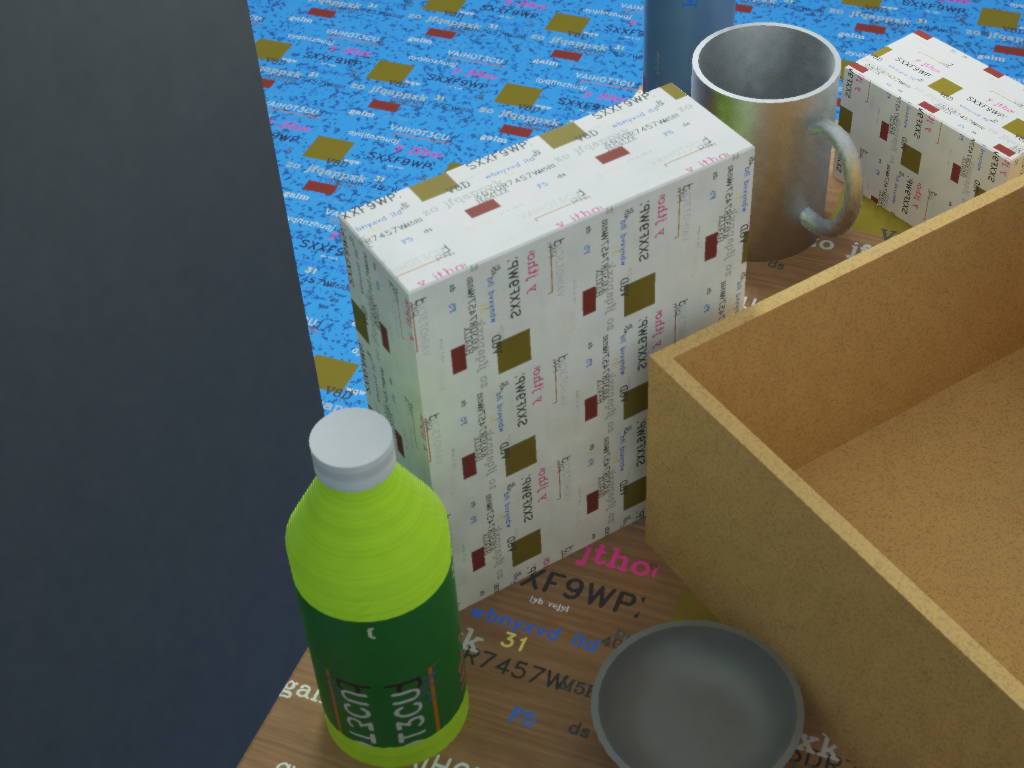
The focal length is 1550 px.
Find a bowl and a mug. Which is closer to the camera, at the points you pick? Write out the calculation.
Bowl: at (697, 700), depth ≈ 66.2 cm
Mug: at (781, 129), depth ≈ 81.3 cm
Comparison: 66.2 < 81.3
Closer: bowl
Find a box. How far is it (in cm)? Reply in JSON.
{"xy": [545, 320], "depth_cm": 62.0}
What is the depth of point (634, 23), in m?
2.600
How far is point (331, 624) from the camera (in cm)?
58.7
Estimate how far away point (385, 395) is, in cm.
64.9
